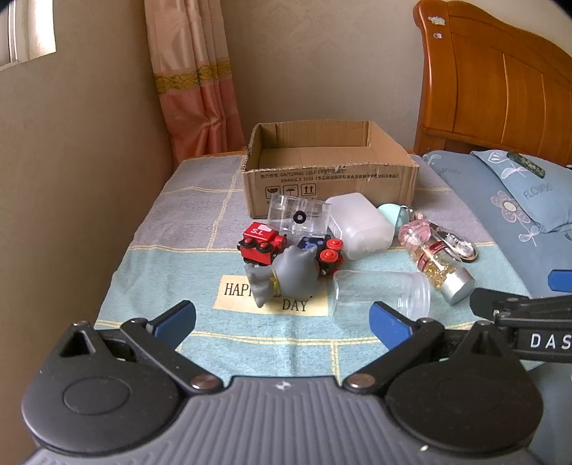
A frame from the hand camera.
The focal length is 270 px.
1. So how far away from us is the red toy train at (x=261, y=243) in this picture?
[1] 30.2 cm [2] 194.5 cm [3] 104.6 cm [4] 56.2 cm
[1]
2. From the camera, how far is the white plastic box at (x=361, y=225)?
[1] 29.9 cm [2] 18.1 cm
[1]
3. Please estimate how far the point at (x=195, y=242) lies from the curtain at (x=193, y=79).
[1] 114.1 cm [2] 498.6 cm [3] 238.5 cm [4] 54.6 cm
[4]
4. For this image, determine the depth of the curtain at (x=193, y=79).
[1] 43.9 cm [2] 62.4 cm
[2]
